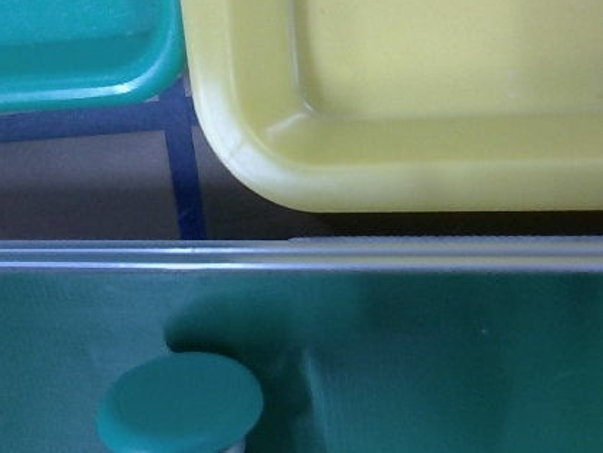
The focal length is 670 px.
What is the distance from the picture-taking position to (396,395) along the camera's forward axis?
0.162 m

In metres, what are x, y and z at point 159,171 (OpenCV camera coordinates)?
(-0.050, -0.019, 0.241)

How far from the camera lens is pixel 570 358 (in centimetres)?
14.8

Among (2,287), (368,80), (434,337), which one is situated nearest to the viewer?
(434,337)

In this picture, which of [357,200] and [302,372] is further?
[357,200]

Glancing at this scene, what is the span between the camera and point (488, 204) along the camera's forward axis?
0.600 ft

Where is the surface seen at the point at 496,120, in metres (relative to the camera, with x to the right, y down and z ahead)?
(0.059, -0.032, 0.202)

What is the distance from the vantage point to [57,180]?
0.253 meters

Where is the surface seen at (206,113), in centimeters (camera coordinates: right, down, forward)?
(-2.7, -3.2, 19.7)

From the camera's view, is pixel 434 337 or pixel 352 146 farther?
pixel 352 146

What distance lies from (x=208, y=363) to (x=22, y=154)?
130mm

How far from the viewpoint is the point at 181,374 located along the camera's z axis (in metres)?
0.171

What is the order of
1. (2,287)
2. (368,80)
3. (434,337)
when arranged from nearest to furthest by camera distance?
(434,337) → (2,287) → (368,80)

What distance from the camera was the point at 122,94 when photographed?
8.18 inches

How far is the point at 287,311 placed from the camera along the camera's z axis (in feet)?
0.536

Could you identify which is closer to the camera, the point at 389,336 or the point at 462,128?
the point at 389,336

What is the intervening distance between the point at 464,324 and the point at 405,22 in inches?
3.89

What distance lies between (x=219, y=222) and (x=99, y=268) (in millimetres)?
71

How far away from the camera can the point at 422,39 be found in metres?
0.204

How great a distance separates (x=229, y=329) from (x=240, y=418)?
22mm

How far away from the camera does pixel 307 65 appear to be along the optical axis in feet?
0.704

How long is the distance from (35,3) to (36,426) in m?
0.139

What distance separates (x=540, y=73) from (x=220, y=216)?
0.115 metres
